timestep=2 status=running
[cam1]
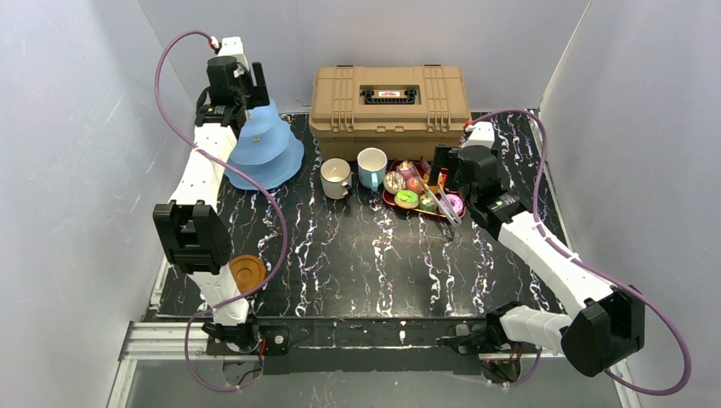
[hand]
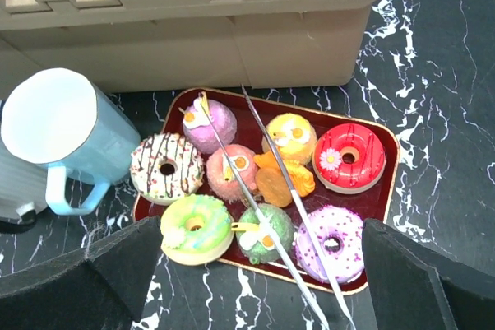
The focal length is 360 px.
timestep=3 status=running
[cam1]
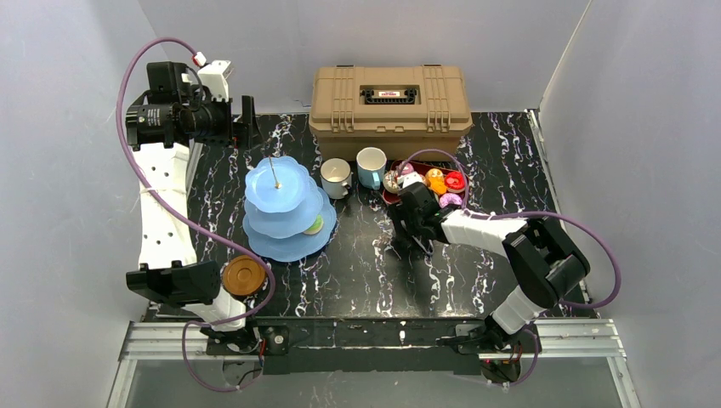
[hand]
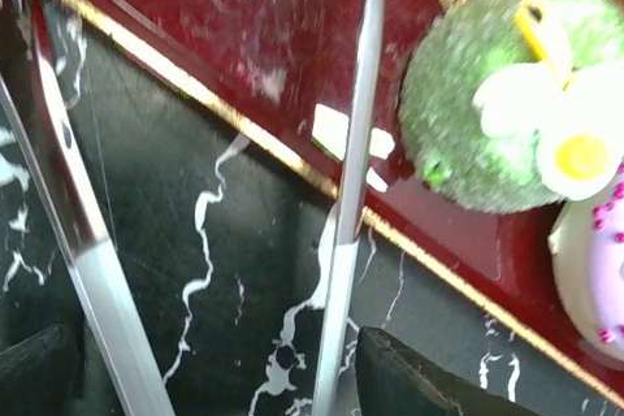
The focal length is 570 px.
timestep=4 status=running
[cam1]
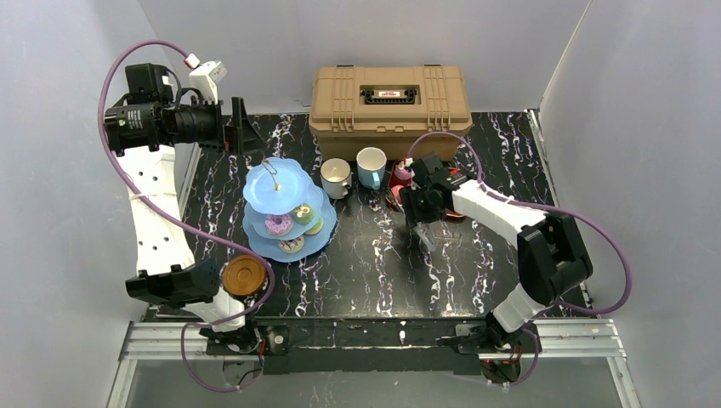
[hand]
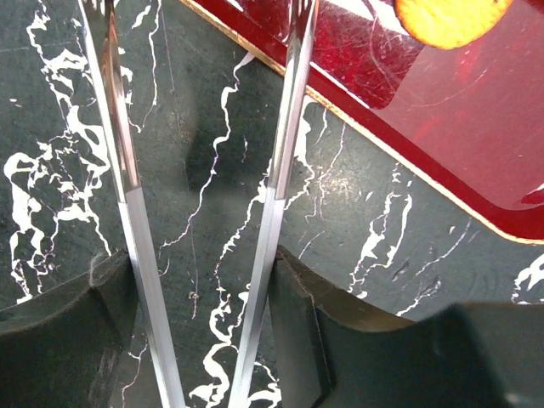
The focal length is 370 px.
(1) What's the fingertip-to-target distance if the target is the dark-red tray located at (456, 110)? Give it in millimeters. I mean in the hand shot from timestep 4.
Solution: 128
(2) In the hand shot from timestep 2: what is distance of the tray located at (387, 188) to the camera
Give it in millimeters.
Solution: 338
